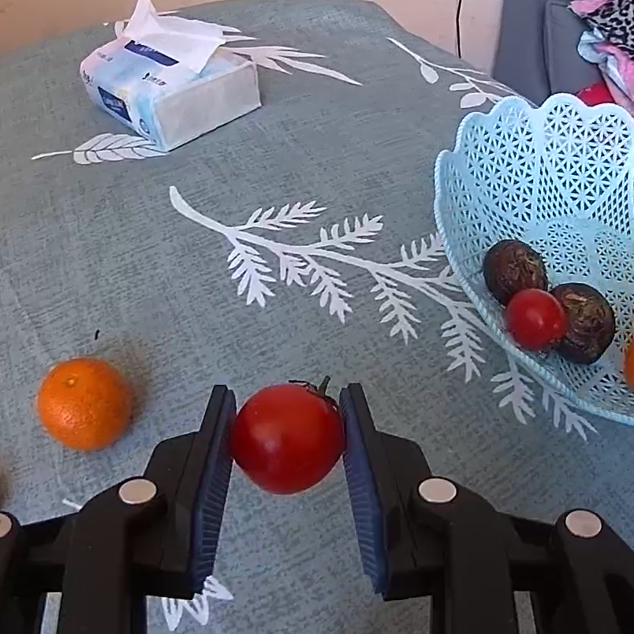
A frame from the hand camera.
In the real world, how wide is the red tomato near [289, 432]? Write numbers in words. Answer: Twenty-six millimetres.
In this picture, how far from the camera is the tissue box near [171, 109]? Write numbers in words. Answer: Three hundred seven millimetres.
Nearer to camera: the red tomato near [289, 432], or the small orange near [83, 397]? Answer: The red tomato.
